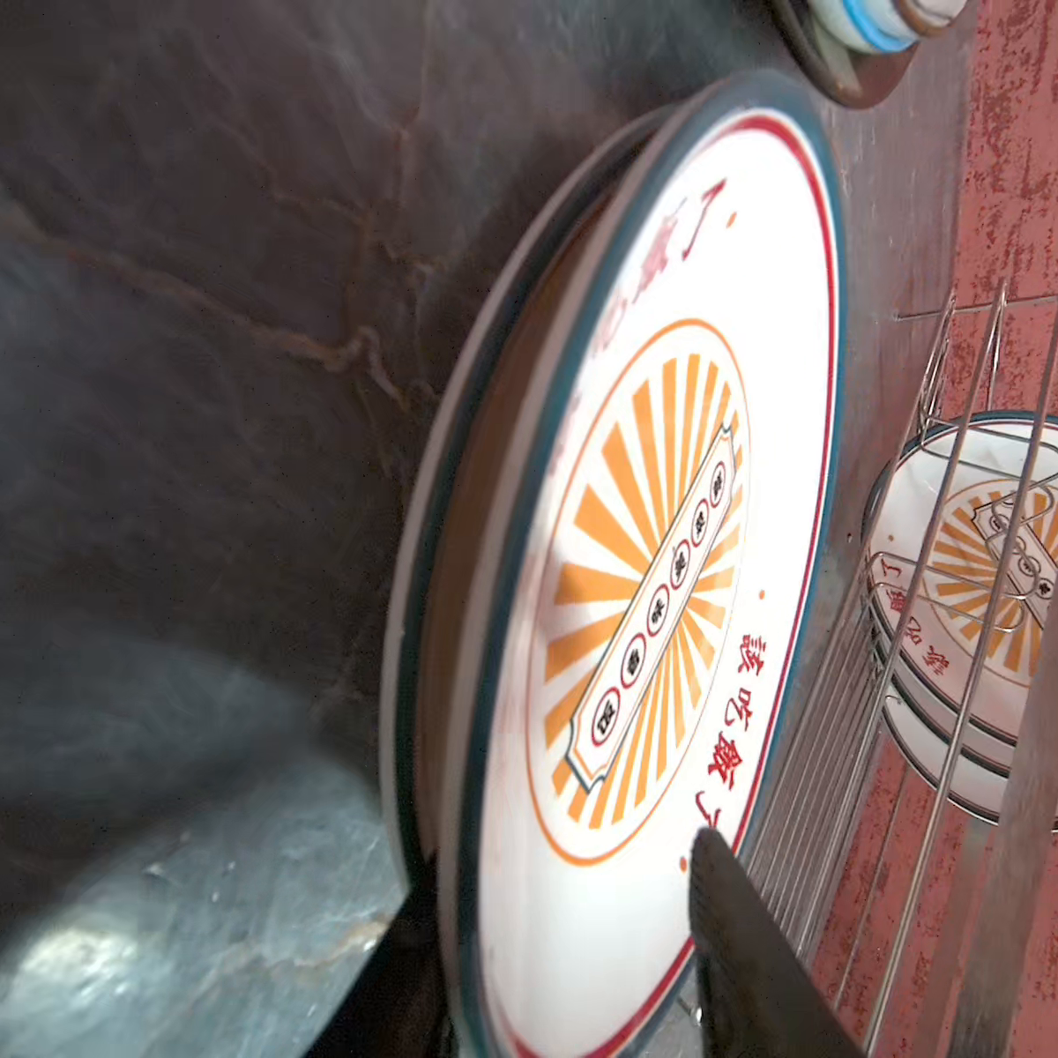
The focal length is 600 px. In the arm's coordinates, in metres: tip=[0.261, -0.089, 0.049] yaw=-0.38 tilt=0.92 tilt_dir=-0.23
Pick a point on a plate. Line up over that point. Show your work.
Plate: pixel (656, 512)
Where the gripper would land: (502, 818)
Error right in the image ≈ 0.059 m
Error up in the image ≈ 0.035 m
Image right, in the arm's axes = (cos(yaw), sin(yaw)) = (cos(-0.38), sin(-0.38)) = (0.929, -0.371)
Image up, in the arm's axes = (-sin(yaw), cos(yaw)) = (0.371, 0.929)
Move = error right × image right + error up × image up = 0.059 × (0.929, -0.371) + 0.035 × (0.371, 0.929) = (0.068, 0.011) m
New position = tip + move = (0.261, -0.089) + (0.068, 0.011) = (0.329, -0.078) m
Distance to move = √(0.068² + 0.011²) = 0.069 m
Lined up already (within 0.02 m)? 0.069 ≥ 0.02, so no
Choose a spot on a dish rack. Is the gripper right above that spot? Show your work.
Dish rack: pixel (1003, 923)
Where the gripper would land: (502, 818)
Error right in the image ≈ 0.130 m
Error up in the image ≈ -0.091 m
Image right, in the arm's axes = (cos(yaw), sin(yaw)) = (cos(-0.38), sin(-0.38)) = (0.929, -0.371)
Image up, in the arm's axes = (-sin(yaw), cos(yaw)) = (0.371, 0.929)
Move = error right × image right + error up × image up = 0.130 × (0.929, -0.371) + (-0.091) × (0.371, 0.929) = (0.087, -0.133) m
New position = tip + move = (0.261, -0.089) + (0.087, -0.133) = (0.348, -0.222) m
Distance to move = √(0.087² + (-0.133)²) = 0.159 m
Lined up (within 0.02 m)? 0.159 ≥ 0.02, so no
